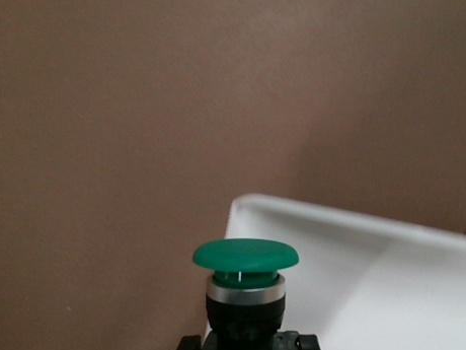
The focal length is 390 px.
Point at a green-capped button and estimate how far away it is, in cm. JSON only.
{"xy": [242, 262], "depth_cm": 13.2}
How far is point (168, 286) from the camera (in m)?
0.277
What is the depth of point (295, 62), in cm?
27.5
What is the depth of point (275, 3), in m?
0.270
